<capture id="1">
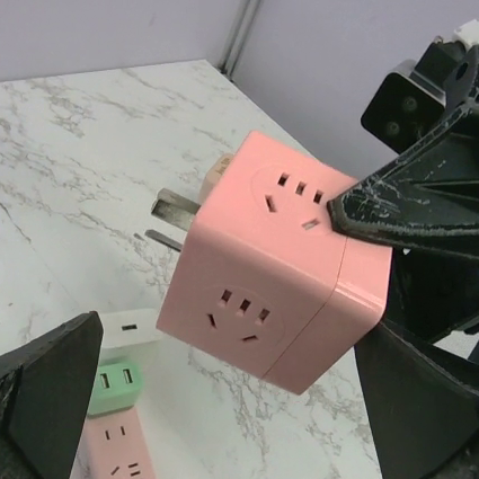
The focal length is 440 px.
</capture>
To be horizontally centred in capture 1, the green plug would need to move right.
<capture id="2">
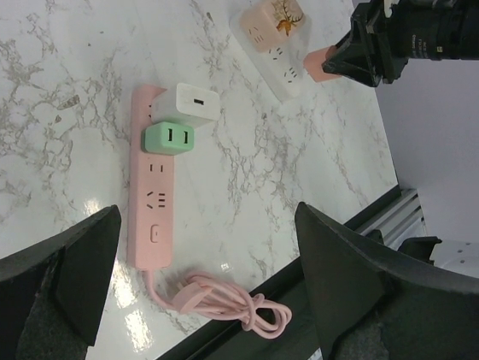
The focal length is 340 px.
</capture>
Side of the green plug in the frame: left.
